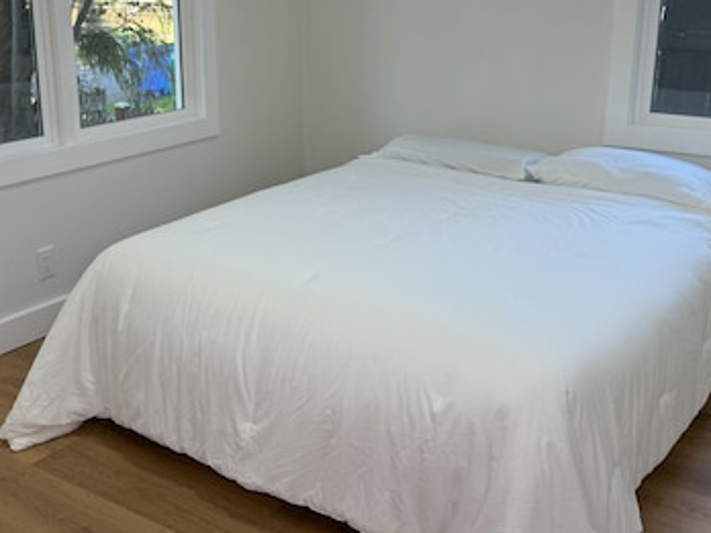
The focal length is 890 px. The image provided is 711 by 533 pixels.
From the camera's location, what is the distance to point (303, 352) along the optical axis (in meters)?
2.21

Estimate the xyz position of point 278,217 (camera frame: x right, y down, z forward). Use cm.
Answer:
(-25, -16, 289)

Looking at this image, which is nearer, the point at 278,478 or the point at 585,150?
the point at 278,478

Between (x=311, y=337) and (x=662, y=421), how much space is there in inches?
36.4

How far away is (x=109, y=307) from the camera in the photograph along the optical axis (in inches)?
102

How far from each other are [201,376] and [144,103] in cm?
172

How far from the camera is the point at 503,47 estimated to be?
3.86 metres

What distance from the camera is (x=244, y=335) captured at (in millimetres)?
2314

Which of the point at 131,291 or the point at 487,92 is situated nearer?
the point at 131,291

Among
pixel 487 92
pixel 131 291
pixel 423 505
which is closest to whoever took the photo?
pixel 423 505

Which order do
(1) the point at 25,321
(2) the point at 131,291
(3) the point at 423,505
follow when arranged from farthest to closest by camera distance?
1. (1) the point at 25,321
2. (2) the point at 131,291
3. (3) the point at 423,505

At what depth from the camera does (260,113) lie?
4219mm

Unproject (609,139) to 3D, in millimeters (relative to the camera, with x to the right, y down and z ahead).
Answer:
(1051, -529, 3712)

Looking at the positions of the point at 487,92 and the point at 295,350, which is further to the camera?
the point at 487,92

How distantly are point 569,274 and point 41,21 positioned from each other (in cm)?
208

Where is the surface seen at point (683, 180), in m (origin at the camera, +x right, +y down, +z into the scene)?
(1.15, -0.31, 3.17)

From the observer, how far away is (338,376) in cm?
215

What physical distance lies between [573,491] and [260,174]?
271 cm

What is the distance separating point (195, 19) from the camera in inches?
148

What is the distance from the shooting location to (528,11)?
3763mm

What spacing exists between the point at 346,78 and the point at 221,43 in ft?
2.31

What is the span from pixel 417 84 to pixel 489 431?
249cm

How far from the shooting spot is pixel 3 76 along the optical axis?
312cm
